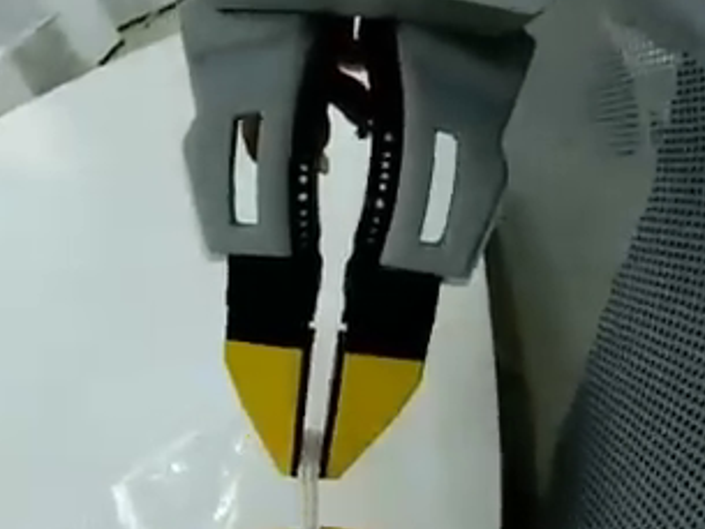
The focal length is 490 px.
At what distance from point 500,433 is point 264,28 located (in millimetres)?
188

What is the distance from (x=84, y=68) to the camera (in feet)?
12.351

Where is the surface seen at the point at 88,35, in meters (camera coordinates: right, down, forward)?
(-2.391, -2.229, 3.779)

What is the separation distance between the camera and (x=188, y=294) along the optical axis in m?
0.313

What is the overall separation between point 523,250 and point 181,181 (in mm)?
294

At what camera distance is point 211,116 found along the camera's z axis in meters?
0.110

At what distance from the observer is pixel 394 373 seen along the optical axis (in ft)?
0.412

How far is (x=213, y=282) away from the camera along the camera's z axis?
0.314 m

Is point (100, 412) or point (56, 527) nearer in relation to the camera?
point (56, 527)

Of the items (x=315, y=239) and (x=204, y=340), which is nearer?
(x=315, y=239)

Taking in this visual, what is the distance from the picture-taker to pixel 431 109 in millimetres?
110

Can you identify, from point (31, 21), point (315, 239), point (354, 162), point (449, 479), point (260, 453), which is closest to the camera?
point (315, 239)

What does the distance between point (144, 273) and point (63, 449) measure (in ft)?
0.469

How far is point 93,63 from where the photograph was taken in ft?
12.657

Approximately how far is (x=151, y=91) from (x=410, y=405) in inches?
22.62

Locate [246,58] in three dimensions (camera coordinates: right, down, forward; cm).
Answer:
(-2.3, -4.8, 10.5)

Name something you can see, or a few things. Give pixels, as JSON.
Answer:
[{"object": "clear plastic bag", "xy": [167, 525]}, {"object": "clear resealable bag", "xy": [308, 502]}]

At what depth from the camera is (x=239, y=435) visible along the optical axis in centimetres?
23.5
